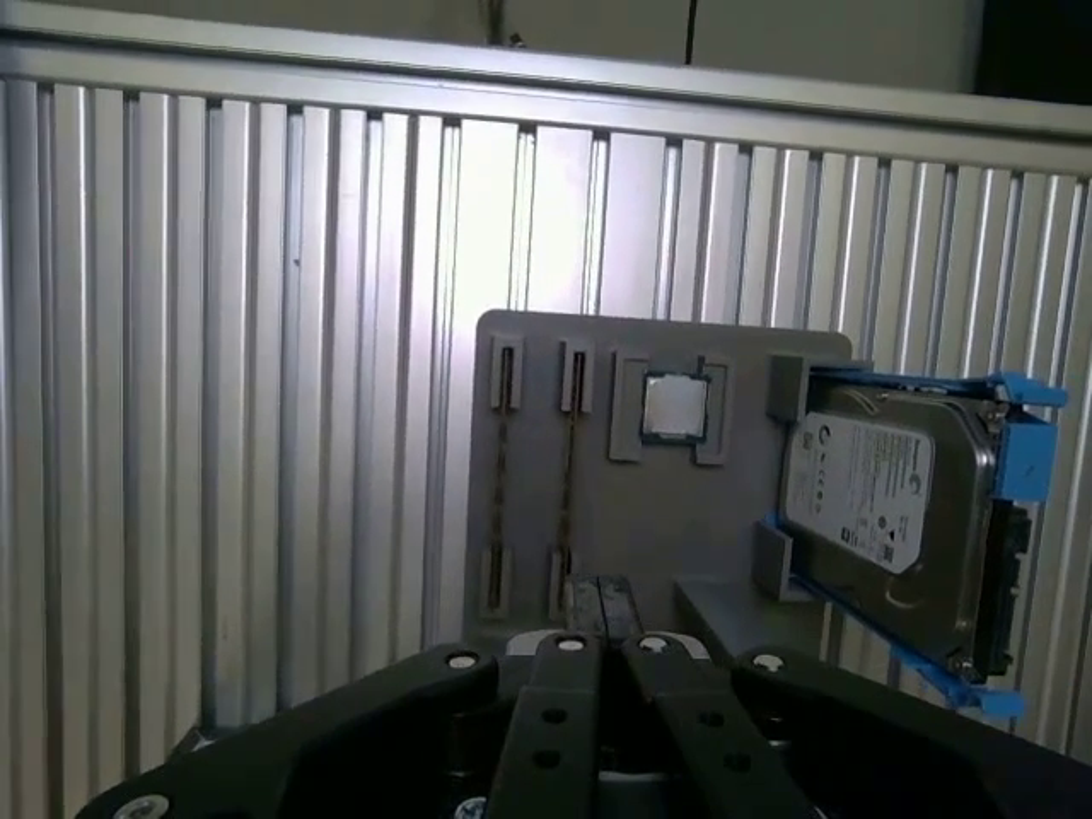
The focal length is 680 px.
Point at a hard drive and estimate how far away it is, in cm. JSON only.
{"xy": [893, 516], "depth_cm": 27.2}
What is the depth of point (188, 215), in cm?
34.2
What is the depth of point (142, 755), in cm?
37.0
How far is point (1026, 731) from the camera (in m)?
0.41
